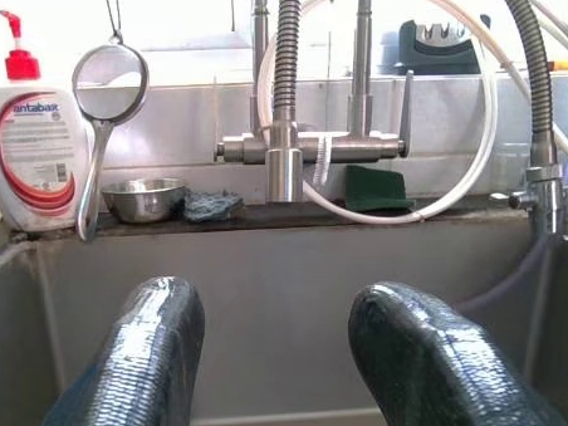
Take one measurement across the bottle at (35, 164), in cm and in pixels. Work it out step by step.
Physical span: about 15.5 cm
Edges: (30, 54), (38, 230)
Apparent span = sqrt((38 - 30)^2 + (230 - 54)^2) = 176 px
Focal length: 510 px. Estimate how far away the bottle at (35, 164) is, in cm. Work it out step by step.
Distance from the camera = focal length * physical span / apparent span = 510 * 15.5 / 176 = 44.9 cm
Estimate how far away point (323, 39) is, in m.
0.500
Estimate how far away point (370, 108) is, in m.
0.478
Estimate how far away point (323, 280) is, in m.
0.507
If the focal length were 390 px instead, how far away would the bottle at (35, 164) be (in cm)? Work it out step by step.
Distance from the camera = focal length * physical span / apparent span = 390 * 15.5 / 176 = 34.3 cm
